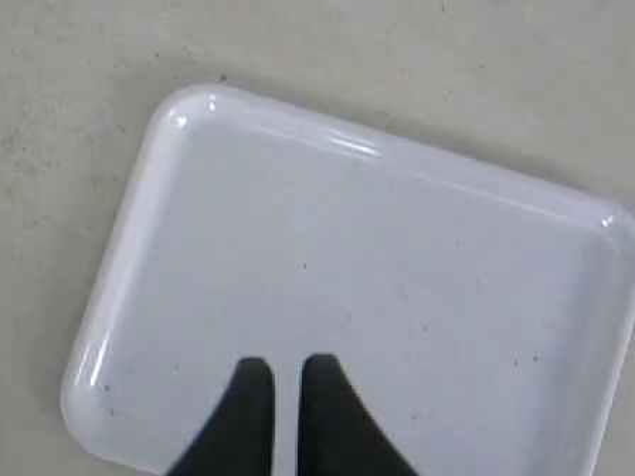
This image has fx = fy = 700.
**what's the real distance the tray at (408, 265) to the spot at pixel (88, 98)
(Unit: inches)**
That's roughly 7.4 in.

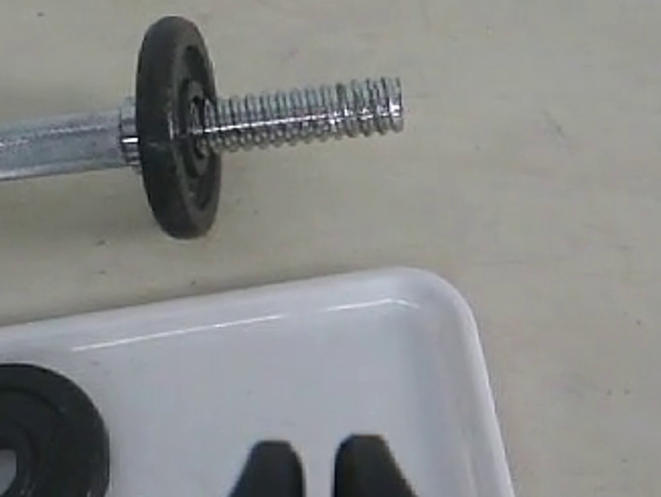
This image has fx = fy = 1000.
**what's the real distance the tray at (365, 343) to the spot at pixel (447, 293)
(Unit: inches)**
That's roughly 1.5 in.

